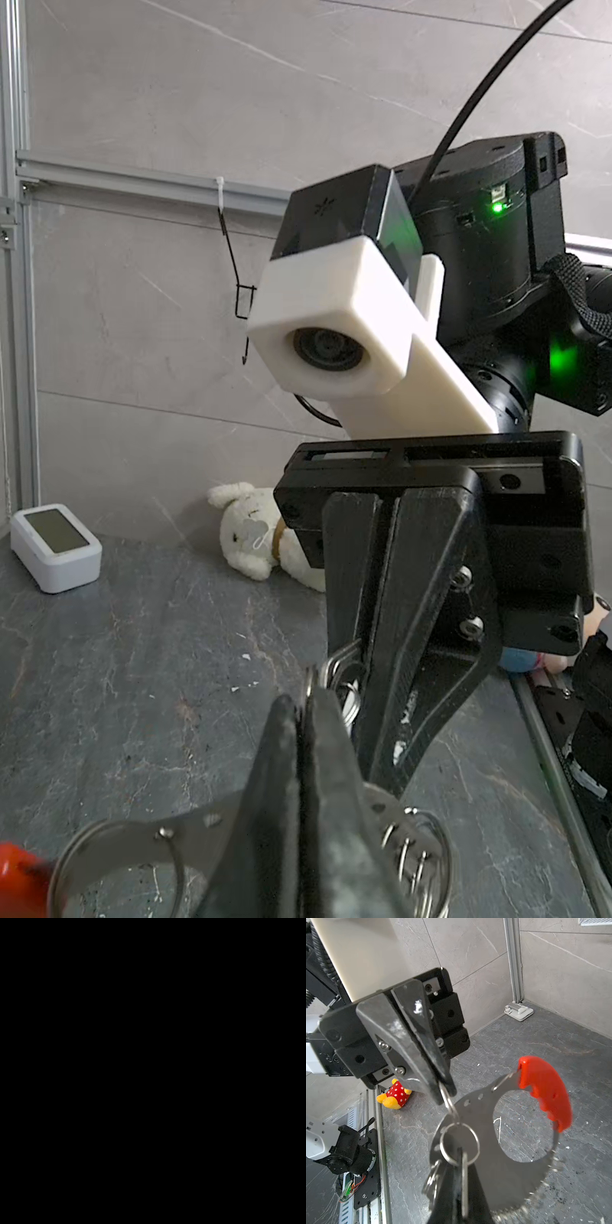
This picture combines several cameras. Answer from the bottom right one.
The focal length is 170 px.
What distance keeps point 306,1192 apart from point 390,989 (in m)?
0.70

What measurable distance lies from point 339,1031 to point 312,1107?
78.0 centimetres

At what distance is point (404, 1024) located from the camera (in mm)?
96

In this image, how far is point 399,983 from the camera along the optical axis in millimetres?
125

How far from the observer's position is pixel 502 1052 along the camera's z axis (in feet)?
1.93

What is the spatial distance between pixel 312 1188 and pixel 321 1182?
2.9cm

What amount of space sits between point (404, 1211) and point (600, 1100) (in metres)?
0.51

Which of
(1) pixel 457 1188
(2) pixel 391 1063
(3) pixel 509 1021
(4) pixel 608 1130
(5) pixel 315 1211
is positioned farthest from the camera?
(3) pixel 509 1021

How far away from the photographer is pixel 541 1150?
36.6 centimetres

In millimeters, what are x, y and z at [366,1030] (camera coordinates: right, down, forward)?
(-64, -26, 120)

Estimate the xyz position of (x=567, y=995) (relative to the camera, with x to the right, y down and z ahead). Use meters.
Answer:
(0.355, -0.232, 0.555)

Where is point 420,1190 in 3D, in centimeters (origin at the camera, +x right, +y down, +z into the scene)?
(-9.1, 26.6, 40.9)

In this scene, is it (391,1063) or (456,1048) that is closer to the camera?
(391,1063)

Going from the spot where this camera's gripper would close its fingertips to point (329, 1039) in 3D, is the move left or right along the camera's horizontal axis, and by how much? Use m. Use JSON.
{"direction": "left", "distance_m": 0.086}

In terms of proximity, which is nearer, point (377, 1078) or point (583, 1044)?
point (377, 1078)

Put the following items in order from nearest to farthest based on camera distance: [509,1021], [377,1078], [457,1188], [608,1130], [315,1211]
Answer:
[457,1188] < [377,1078] < [608,1130] < [315,1211] < [509,1021]

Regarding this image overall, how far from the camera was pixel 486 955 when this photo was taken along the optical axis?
643mm

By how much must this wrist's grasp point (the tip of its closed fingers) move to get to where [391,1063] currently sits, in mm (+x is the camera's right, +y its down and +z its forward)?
(-51, -56, 33)

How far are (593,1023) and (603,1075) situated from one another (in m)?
0.19

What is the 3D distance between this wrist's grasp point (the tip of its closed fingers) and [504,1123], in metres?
0.36

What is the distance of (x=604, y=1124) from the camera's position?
0.35 m

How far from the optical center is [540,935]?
1.779 ft

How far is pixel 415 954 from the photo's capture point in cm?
55.6

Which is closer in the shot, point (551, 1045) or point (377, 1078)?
point (377, 1078)

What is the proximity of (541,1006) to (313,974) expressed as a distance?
71.9 centimetres

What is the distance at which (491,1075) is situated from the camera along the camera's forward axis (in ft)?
1.78

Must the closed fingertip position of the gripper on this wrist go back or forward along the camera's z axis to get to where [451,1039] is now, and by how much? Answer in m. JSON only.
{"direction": "forward", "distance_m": 0.061}
